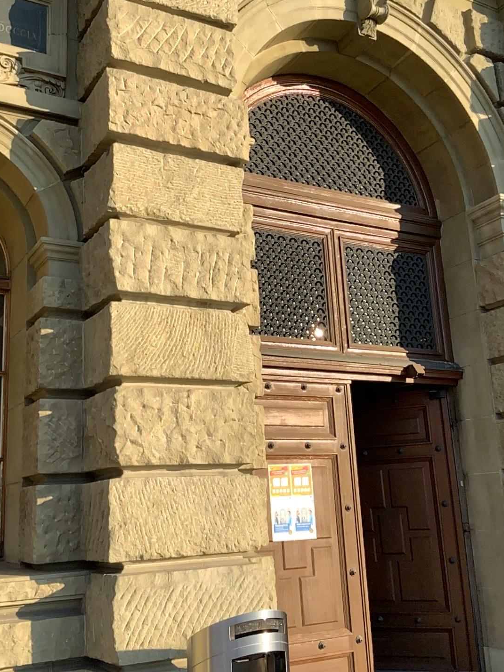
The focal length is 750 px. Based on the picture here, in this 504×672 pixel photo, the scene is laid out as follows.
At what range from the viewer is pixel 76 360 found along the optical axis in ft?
15.1

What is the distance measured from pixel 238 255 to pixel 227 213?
0.29 meters

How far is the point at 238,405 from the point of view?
15.0 ft

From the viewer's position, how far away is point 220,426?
177 inches

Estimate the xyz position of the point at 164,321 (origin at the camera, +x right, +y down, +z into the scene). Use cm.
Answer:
(-52, -9, 446)

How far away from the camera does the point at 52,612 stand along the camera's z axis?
415 cm

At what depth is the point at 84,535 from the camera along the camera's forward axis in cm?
444

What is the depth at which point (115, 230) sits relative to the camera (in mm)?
4473

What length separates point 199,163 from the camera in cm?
485

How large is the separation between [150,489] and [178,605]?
64 centimetres

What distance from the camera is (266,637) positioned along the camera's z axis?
11.7 feet

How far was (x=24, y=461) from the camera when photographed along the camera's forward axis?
14.7 feet

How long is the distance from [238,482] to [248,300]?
3.78 ft

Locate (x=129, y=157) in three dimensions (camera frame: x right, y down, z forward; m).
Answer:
(-0.75, -1.10, 4.57)

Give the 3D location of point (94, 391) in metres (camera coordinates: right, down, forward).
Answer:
(-0.96, 0.34, 4.52)
